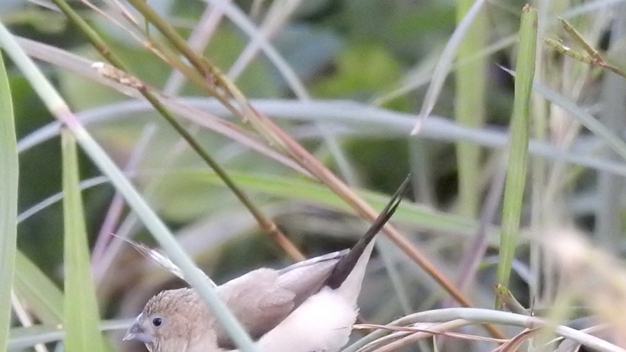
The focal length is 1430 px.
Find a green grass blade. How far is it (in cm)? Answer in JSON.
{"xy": [517, 144], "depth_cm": 38.0}
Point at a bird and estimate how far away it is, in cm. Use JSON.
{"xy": [268, 317], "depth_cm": 48.8}
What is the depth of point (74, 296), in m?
0.313
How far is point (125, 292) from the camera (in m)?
0.681
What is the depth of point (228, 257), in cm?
67.4
